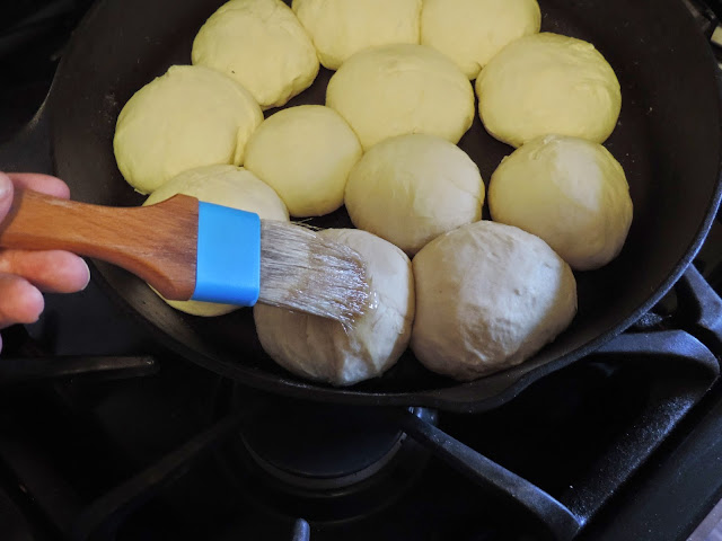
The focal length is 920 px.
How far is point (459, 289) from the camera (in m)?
0.395
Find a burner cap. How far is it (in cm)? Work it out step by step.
Pixel: (319, 458)
Edges: (222, 446), (423, 467)
Apparent size = √((423 - 222)² + (467 - 446)²) = 202 px
Physical size ≈ 9.3 cm
Depth = focal length × physical size / apparent size = 920 × 9.3 / 202 = 42.4 cm
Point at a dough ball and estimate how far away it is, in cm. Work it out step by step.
Pixel: (487, 300)
Edges: (411, 342), (562, 259)
Apparent size = √((562 - 411)² + (342 - 259)²) = 172 px
Physical size ≈ 7.5 cm
Depth = focal length × physical size / apparent size = 920 × 7.5 / 172 = 40.1 cm
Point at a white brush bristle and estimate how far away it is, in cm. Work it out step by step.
Pixel: (310, 273)
Edges: (261, 244), (367, 307)
Apparent size = √((367 - 261)² + (307 - 244)²) = 123 px
Physical size ≈ 4.9 cm
Depth = focal length × physical size / apparent size = 920 × 4.9 / 123 = 36.7 cm
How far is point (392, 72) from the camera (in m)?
0.474
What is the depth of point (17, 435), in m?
0.390
